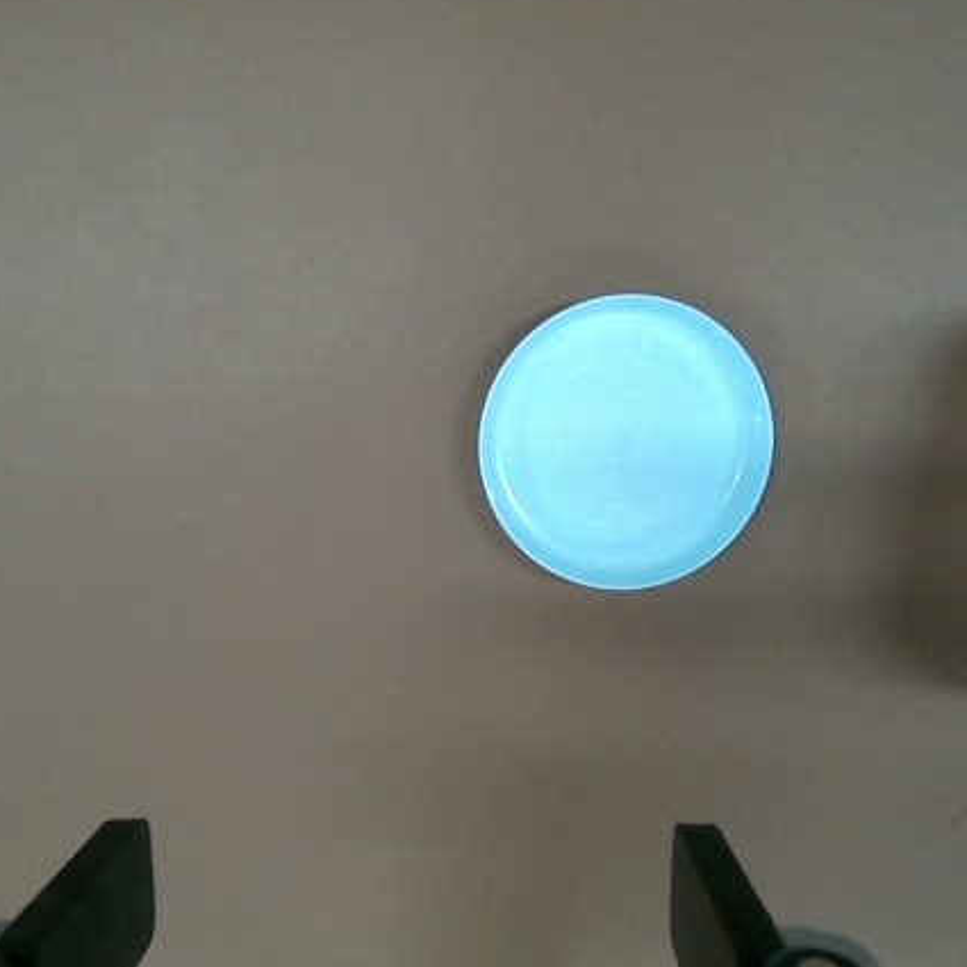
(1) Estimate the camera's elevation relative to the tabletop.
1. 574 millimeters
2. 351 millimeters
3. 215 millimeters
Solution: 1. 574 millimeters
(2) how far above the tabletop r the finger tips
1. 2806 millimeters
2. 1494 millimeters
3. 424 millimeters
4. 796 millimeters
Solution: 3. 424 millimeters
